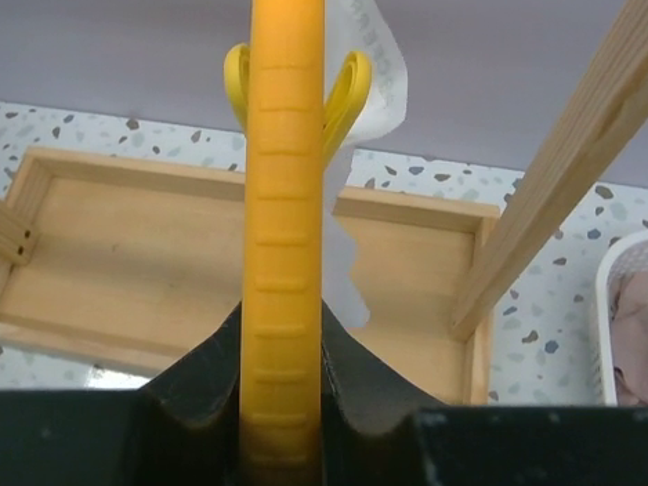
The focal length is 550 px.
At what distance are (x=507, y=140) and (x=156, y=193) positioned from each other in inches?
16.73

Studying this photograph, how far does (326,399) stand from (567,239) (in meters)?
0.624

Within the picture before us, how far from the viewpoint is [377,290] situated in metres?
0.614

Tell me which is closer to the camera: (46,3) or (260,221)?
(260,221)

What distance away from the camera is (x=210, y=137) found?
2.335ft

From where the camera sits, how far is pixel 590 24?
0.465 m

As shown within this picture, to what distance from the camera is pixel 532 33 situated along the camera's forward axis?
1.593 ft

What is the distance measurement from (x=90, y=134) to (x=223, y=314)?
0.329 meters

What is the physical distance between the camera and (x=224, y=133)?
0.713 m

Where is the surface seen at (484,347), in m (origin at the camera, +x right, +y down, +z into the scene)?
(0.155, 0.101, 0.538)

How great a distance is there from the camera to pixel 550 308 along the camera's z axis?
606mm

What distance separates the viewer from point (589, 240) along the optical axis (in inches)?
25.04

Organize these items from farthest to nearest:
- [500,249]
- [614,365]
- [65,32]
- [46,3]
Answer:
[65,32] → [46,3] → [614,365] → [500,249]

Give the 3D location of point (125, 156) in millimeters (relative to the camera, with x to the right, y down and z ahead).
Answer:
(-242, -105, 645)

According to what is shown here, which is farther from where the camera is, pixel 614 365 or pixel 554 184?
pixel 614 365

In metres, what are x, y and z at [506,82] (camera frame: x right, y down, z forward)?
(0.180, -0.159, 0.546)

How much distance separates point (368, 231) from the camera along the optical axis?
0.644 m

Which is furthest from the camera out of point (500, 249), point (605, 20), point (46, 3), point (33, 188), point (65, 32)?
point (33, 188)

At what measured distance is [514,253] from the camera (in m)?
0.374

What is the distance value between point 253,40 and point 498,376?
561mm

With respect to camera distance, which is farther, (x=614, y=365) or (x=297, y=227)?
(x=614, y=365)

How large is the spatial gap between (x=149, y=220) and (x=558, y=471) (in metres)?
0.666

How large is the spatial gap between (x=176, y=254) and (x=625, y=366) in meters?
0.476
